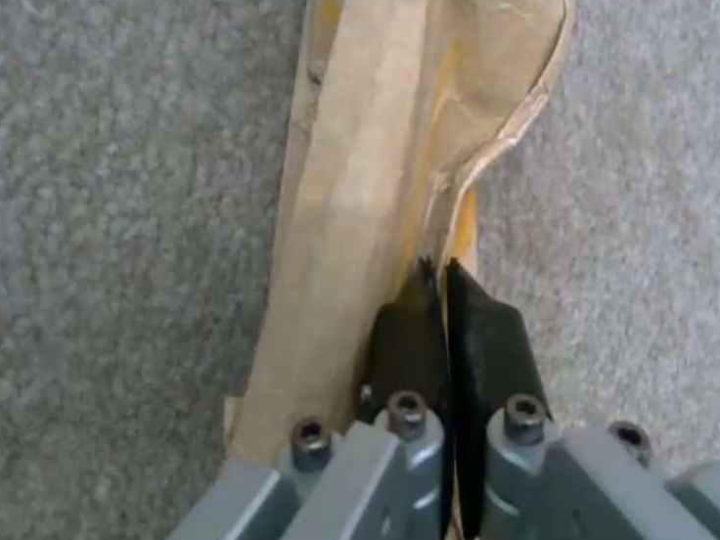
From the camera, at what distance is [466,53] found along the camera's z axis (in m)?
0.143

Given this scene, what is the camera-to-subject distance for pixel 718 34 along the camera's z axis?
176mm

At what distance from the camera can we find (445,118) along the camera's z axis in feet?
0.484

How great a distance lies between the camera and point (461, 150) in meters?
0.148

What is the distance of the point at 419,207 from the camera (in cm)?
14.4

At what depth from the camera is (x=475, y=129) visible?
0.488ft

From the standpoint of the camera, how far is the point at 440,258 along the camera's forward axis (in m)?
0.142

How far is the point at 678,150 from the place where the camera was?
0.173 meters

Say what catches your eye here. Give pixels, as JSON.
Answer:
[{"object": "tan paper wad", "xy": [391, 138]}]
